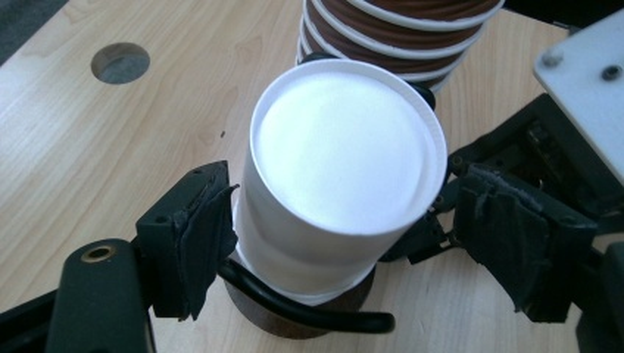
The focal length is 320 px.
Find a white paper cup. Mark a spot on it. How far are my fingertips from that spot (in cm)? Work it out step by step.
Where the fingertips would meet: at (339, 197), depth ≈ 11.4 cm
White paper cup: at (345, 165), depth ≈ 10.5 cm
Ahead = object depth - fingertip depth = 10.5 - 11.4 = -0.9 cm
Right of the fingertips ≈ 0.1 cm
Down from the fingertips ≈ -1.1 cm
Distance = √(ahead² + right² + down²) = √((-0.9)² + 0.1² + (-1.1)²) = 1.4 cm
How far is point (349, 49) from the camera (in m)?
0.145
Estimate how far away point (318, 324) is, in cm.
9.9
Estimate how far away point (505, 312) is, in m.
0.233
